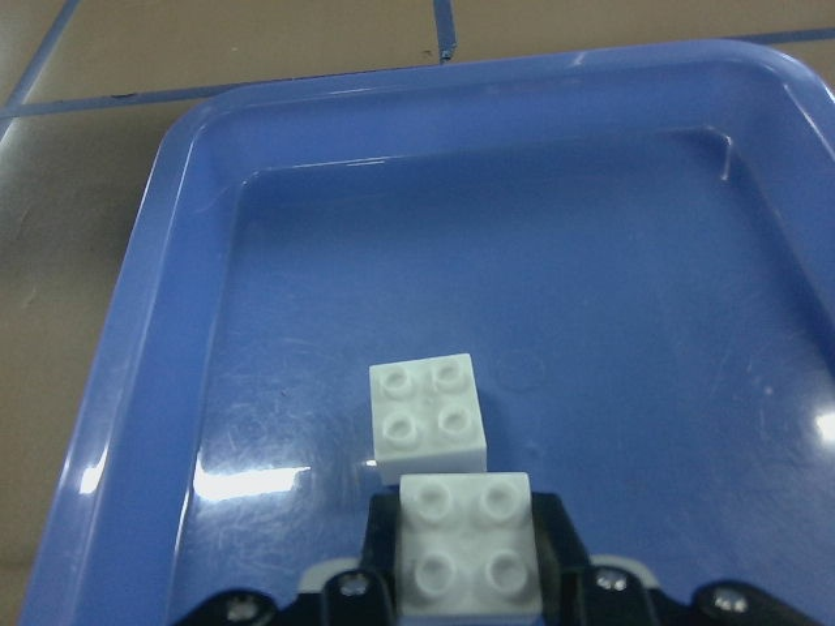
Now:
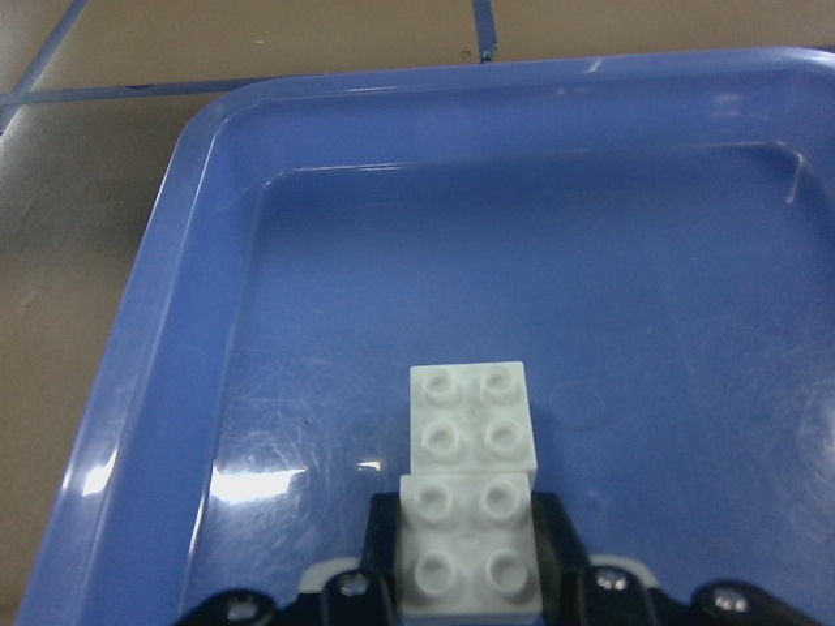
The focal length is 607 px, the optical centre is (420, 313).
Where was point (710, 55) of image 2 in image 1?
[644, 50]
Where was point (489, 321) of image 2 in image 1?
[445, 301]
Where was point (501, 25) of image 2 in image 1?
[461, 25]
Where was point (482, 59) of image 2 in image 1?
[441, 58]
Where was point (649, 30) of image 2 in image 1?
[599, 25]
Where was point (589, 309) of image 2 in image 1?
[534, 287]
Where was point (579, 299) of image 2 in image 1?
[526, 278]
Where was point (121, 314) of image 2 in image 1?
[114, 306]
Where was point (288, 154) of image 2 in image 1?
[262, 155]
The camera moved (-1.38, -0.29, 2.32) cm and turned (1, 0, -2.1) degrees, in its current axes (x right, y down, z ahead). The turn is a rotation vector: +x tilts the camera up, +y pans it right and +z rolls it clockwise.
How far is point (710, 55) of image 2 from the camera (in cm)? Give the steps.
In image 1: (644, 50)
Lens distortion: small
With the camera's turn undone = (644, 50) rotated by (-1, 0, 2.1) degrees = (652, 71)
Shift in x = 652 - 710 = -58 px
Pixels from centre = 652 - 420 = 232 px
Depth = (focal length * move right - pixels from centre * move ahead) / shift = (607 * (-1.38) - 232 * 2.32) / (-58) = (-837.66 - 538.24) / (-58) = -1375.9 / (-58) = 23.7 cm
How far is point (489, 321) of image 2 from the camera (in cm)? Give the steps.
In image 1: (445, 301)
Lens distortion: small
With the camera's turn undone = (445, 301) rotated by (-1, 0, 2.1) degrees = (445, 313)
Shift in x = 445 - 489 = -44 px
Pixels from centre = 445 - 420 = 25 px
Depth = (focal length * move right - pixels from centre * move ahead) / shift = (607 * (-1.38) - 25 * 2.32) / (-44) = (-837.66 - 58) / (-44) = -895.66 / (-44) = 20.4 cm
